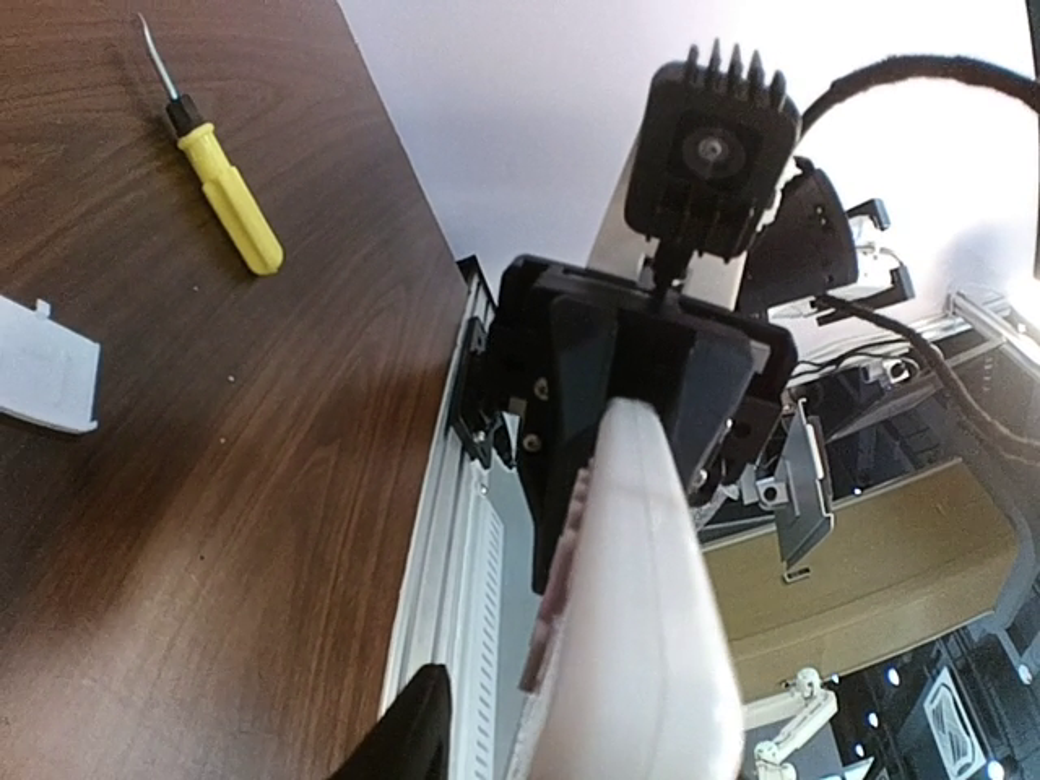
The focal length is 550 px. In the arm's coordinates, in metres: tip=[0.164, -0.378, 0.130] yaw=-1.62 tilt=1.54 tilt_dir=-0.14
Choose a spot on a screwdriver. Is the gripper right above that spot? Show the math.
Screwdriver: pixel (229, 195)
Spot straight below the gripper: (147, 717)
Gap right in the picture ≈ -0.120 m, ignoring height (the point only appears right of the landing spot because of the viewpoint)
Gap up in the picture ≈ 0.178 m
Picture right, in the arm's axes = (cos(yaw), sin(yaw)) = (cos(-1.62), sin(-1.62)) = (-0.049, -0.999)
Picture up, in the arm's axes = (-sin(yaw), cos(yaw)) = (0.999, -0.049)
Move = gap right · picture right + gap up · picture up = -0.120 · (-0.049, -0.999) + 0.178 · (0.999, -0.049) = (0.184, 0.111) m
Target = tip + move = (0.164, -0.378) + (0.184, 0.111) = (0.348, -0.267) m
Distance to move = √(0.184² + 0.111²) = 0.215 m
Lined up (within 0.02 m)? 0.215 ≥ 0.02, so no
